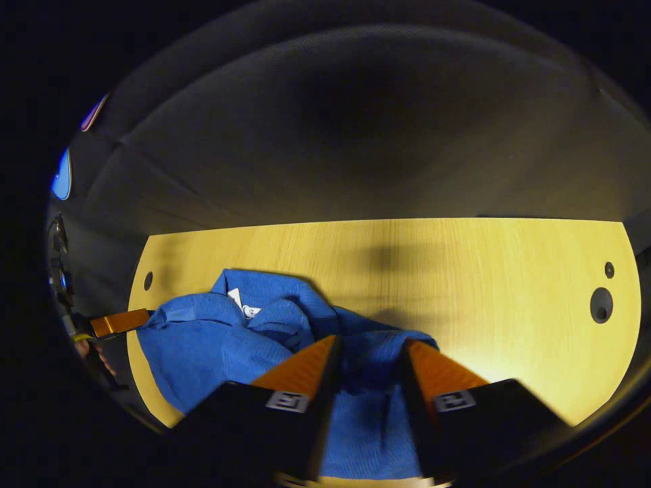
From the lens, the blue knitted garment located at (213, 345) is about 0.254 m away.
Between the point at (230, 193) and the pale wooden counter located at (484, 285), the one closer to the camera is the pale wooden counter located at (484, 285).
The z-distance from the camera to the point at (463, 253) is 0.210 m.
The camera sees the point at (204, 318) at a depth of 0.279 m.
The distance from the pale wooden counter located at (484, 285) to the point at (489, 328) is 0.054 m.
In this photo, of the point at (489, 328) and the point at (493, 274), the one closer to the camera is the point at (489, 328).
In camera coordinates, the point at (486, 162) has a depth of 0.139 m.
